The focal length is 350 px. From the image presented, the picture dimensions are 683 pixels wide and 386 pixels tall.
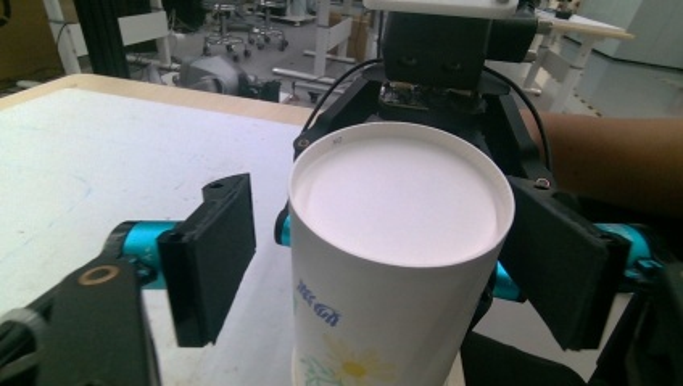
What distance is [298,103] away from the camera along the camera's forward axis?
2189mm

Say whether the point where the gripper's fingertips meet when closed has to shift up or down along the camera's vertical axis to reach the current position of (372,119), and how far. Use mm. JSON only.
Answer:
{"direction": "up", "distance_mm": 43}

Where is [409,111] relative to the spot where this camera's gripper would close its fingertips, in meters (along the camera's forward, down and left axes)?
(0.050, -0.045, -0.022)

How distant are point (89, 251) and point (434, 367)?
0.263 metres

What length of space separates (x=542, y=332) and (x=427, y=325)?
1.203 metres

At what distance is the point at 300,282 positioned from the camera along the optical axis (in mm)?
88

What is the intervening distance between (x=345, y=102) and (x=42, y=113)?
1.448 feet

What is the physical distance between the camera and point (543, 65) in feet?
9.810

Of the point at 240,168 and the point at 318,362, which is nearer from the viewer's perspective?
the point at 318,362

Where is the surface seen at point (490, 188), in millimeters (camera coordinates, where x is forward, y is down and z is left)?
(90, -1, -38)

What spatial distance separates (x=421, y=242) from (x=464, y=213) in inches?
0.59

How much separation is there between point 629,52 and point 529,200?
210.43 inches

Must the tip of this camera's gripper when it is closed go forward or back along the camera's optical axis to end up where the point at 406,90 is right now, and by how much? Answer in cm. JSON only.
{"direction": "forward", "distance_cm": 5.3}

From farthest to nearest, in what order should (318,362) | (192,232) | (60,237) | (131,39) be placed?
(131,39), (60,237), (318,362), (192,232)

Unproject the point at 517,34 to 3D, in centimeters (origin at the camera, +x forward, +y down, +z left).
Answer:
(13.6, -6.2, -6.9)

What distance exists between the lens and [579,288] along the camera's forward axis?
0.240 feet

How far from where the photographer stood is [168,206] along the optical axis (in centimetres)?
30.4

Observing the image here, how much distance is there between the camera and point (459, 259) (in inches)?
2.91

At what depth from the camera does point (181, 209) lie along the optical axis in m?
0.302

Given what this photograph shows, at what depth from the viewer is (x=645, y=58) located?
4.034 meters

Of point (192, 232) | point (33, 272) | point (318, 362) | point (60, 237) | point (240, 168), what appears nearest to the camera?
point (192, 232)

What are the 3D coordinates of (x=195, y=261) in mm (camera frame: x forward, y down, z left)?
(69, 14, 29)

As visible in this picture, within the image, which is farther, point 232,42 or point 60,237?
point 232,42

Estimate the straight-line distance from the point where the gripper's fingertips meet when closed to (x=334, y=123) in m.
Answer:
0.070

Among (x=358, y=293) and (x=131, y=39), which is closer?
(x=358, y=293)

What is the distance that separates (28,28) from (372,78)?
8.701ft

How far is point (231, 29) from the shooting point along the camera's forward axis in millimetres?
3628
